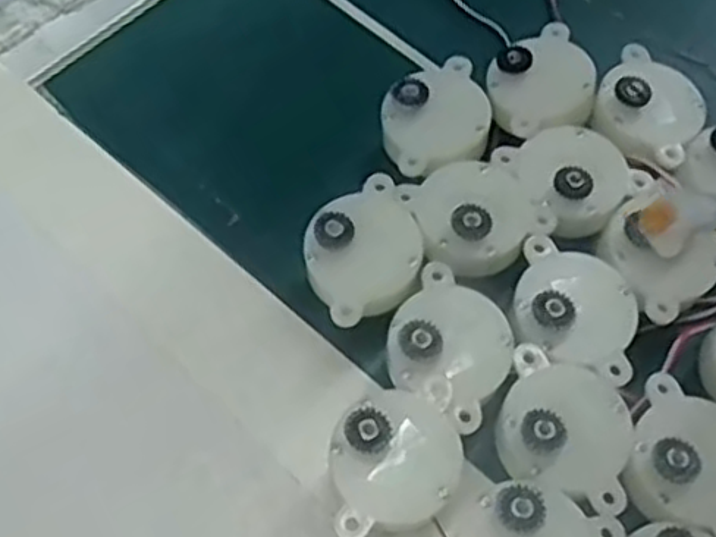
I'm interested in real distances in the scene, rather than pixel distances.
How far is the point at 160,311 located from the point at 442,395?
8.8cm

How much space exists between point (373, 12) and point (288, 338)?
12.6 cm

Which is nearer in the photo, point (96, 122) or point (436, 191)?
point (436, 191)

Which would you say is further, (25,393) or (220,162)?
(220,162)

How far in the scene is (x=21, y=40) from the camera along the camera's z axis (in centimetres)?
30.7

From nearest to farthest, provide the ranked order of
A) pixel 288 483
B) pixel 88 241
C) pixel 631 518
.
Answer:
pixel 631 518
pixel 288 483
pixel 88 241

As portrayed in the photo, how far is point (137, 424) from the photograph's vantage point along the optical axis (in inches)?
9.93

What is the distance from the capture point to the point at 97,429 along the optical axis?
0.823 ft

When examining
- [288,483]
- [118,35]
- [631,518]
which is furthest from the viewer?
[118,35]

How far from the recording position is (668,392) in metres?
0.241

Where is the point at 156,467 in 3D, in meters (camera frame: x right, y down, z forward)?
(-0.054, 0.053, 0.248)

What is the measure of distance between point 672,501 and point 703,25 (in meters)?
0.182

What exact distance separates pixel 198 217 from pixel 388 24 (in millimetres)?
99

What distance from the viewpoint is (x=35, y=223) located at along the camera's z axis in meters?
0.276

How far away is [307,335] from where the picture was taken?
266 mm

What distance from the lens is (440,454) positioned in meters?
0.227

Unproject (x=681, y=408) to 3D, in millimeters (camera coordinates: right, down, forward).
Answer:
(82, 36, 239)

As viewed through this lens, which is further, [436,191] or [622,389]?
[436,191]

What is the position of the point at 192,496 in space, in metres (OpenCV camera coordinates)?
(-0.043, 0.060, 0.245)

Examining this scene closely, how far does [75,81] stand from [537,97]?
150 mm

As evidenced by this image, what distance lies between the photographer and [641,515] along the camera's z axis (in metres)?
0.225

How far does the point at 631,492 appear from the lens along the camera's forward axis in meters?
0.228

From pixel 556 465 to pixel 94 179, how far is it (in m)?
0.161
